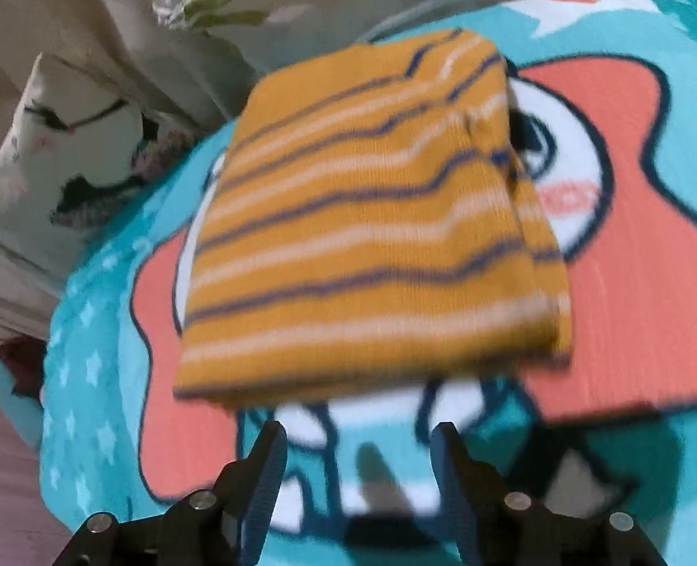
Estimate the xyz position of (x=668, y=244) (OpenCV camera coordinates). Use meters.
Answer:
(0.151, -0.025, 0.124)

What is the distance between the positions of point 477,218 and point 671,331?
103 mm

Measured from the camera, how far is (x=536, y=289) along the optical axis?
0.345ft

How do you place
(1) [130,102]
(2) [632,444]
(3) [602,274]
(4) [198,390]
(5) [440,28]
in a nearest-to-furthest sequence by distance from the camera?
(2) [632,444] → (3) [602,274] → (4) [198,390] → (5) [440,28] → (1) [130,102]

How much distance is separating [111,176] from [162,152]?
80 mm

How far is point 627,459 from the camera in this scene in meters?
0.102

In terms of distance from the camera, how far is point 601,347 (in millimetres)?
127

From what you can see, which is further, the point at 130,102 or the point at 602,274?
the point at 130,102

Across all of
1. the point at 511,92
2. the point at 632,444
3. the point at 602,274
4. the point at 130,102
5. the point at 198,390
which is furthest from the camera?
the point at 130,102

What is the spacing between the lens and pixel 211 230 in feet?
0.679

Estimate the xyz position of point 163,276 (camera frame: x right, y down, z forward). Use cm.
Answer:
(-18.7, -1.1, 33.7)

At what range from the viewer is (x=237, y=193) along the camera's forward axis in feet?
0.688

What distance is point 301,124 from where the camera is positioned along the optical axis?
0.689 feet

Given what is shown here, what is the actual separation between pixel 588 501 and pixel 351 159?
0.189 meters

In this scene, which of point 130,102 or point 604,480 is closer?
point 604,480

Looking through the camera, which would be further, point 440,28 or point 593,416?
point 440,28

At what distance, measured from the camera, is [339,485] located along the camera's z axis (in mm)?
161

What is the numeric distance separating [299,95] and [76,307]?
1.684 ft

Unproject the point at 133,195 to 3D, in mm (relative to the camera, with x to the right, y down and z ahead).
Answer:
(-322, -142, 473)

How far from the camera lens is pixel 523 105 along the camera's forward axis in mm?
202

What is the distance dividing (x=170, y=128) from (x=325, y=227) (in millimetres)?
404

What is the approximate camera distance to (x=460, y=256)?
130 mm

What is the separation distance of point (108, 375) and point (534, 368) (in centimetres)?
41.0
